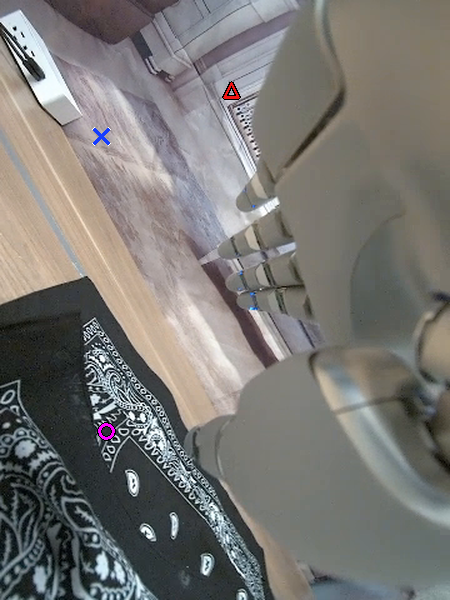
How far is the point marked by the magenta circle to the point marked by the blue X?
569 millimeters
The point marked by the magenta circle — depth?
242 millimeters
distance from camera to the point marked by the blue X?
579 millimeters
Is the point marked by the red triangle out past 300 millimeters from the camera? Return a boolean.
true
